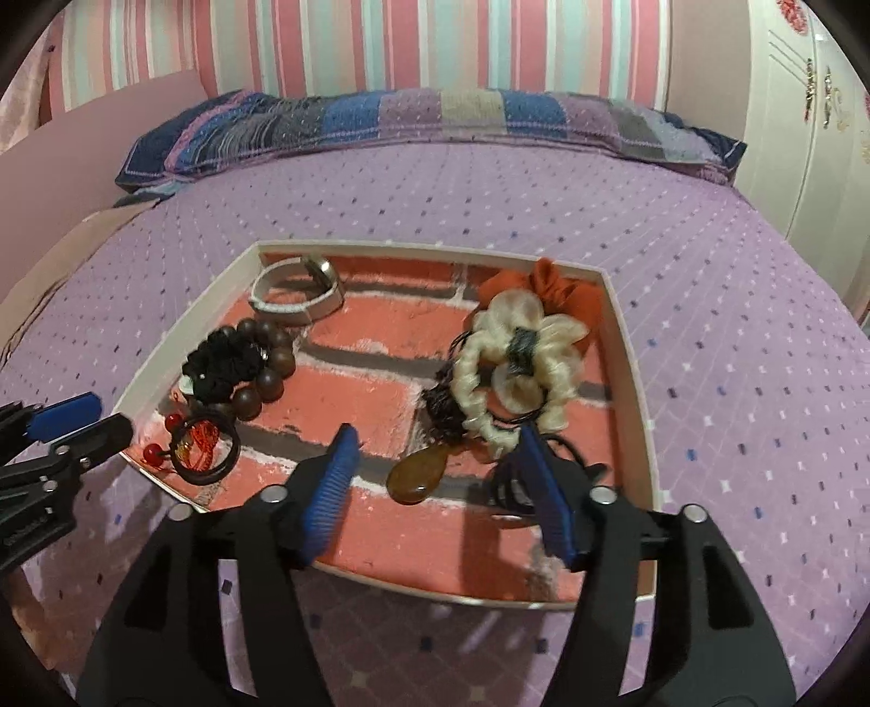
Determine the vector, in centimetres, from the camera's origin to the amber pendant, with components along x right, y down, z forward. [-0.9, 6.8, 16.3]
